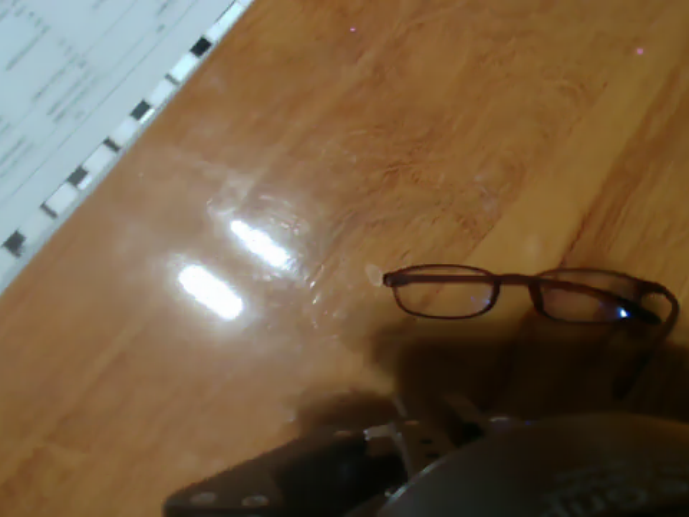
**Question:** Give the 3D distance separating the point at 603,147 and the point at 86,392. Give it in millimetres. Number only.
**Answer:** 287

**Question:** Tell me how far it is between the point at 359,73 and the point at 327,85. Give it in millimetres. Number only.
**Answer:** 17

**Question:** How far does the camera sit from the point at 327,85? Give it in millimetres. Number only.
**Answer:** 331

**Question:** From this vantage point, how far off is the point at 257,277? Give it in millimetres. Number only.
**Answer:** 324

